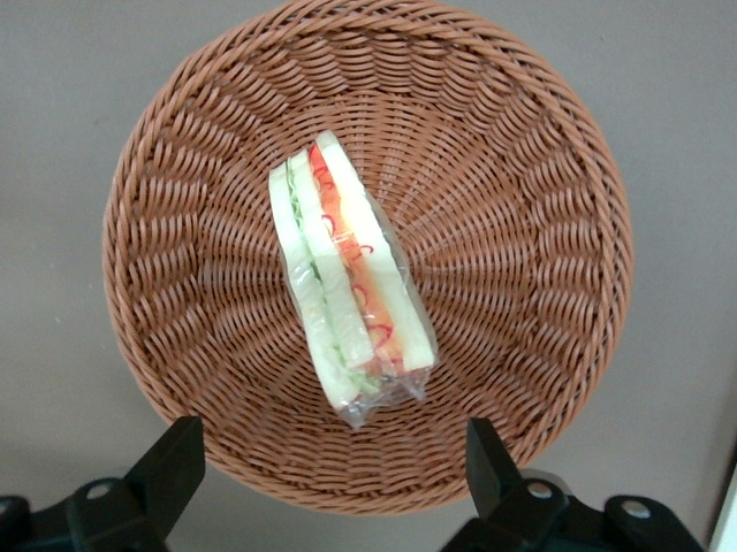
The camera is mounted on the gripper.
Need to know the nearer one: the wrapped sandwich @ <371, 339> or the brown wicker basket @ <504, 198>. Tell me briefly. Looks like the wrapped sandwich.
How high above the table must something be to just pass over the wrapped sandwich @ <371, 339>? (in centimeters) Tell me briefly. Its top is 12.9 cm up.
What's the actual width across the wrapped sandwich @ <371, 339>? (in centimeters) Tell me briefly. 5.5 cm
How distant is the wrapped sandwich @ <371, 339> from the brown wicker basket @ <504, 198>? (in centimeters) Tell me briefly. About 14.5 cm.
